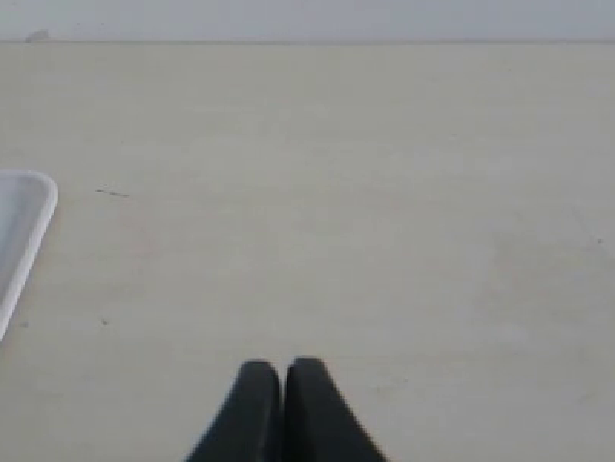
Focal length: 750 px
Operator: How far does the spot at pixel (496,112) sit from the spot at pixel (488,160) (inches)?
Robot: 2.7
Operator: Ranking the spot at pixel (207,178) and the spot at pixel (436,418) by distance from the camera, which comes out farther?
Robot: spot at pixel (207,178)
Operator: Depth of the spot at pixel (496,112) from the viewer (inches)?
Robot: 22.0
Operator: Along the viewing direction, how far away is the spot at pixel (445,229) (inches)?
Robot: 17.4
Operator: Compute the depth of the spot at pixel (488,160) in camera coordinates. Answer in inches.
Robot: 19.9
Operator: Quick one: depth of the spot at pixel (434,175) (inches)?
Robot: 19.3
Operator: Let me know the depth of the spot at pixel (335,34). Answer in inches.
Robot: 25.8
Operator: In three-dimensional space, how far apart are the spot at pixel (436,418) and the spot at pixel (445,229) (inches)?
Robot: 5.5
